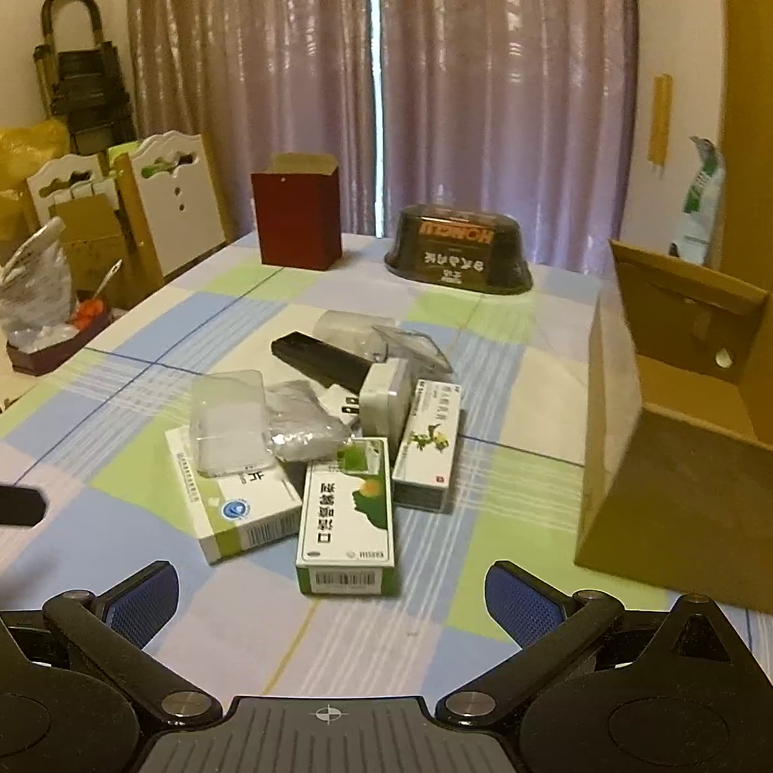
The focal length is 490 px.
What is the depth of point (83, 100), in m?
1.365
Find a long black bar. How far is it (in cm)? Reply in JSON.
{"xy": [323, 360], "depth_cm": 44.1}
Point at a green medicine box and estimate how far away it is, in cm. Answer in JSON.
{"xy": [346, 519], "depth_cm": 28.5}
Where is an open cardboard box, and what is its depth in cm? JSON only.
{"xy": [654, 467], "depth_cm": 21.4}
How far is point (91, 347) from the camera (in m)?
0.536
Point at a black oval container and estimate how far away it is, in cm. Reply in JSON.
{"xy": [459, 250], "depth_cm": 57.5}
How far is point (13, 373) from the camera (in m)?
1.038
